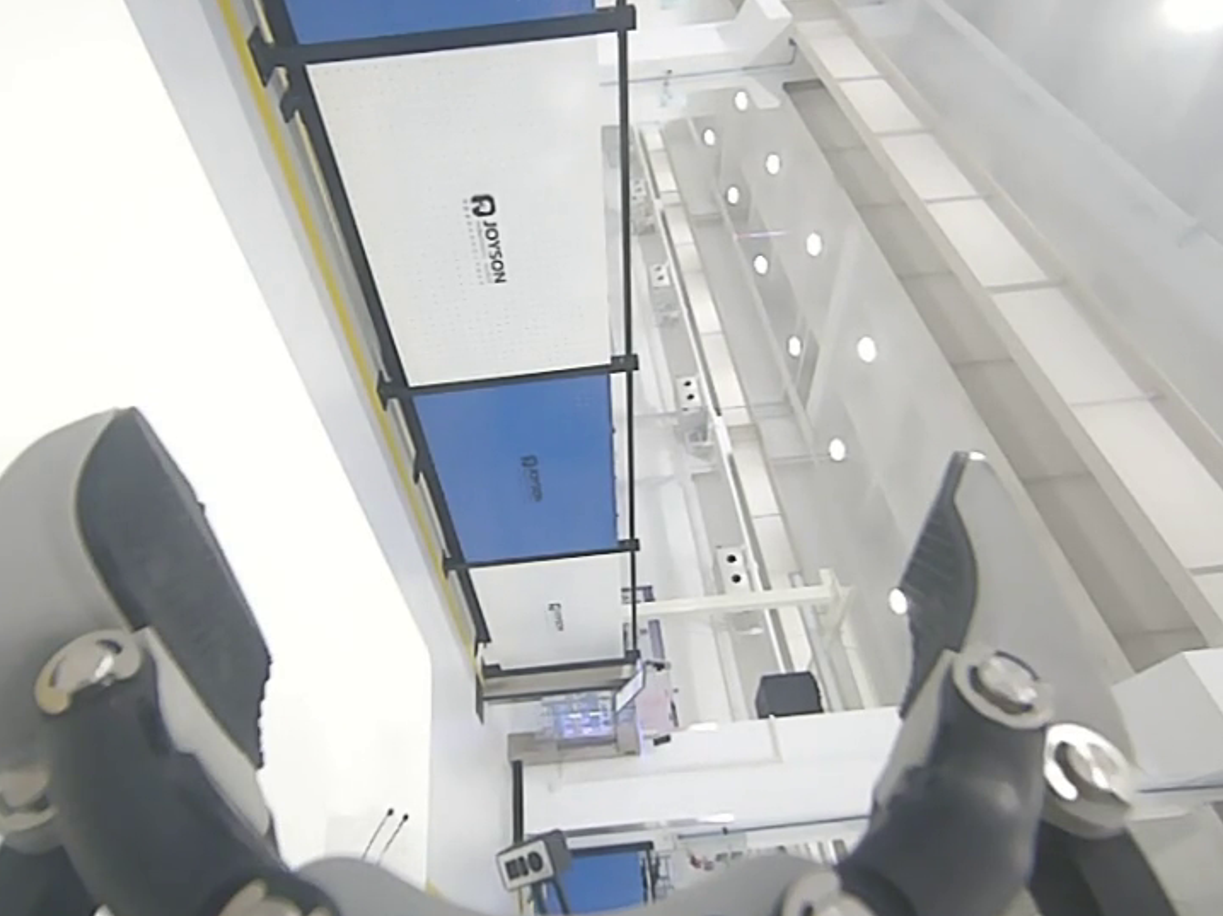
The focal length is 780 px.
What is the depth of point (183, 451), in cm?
42.3
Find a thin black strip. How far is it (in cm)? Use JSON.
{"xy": [469, 36], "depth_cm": 215.2}
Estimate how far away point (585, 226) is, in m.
2.40
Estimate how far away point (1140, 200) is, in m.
3.12
